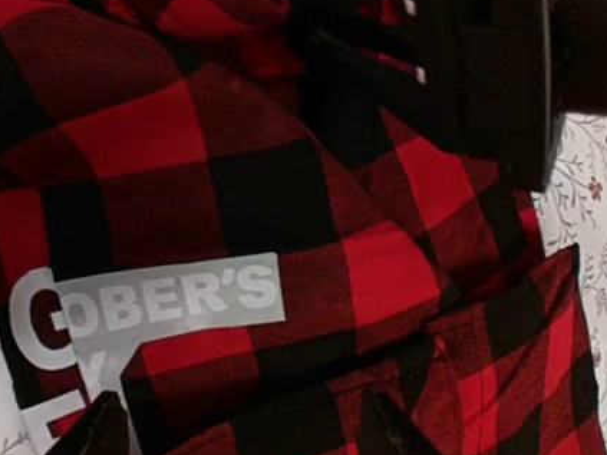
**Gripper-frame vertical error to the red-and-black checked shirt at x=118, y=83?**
Move the gripper 52 mm up.

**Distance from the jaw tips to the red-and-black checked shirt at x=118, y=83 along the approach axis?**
The red-and-black checked shirt at x=118, y=83: 63 mm.

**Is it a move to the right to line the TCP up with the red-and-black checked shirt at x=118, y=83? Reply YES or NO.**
NO

